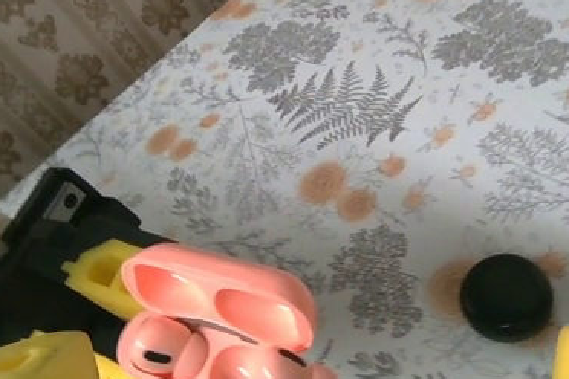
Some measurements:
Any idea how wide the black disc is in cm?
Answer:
5 cm
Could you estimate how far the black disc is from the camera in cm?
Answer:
31 cm
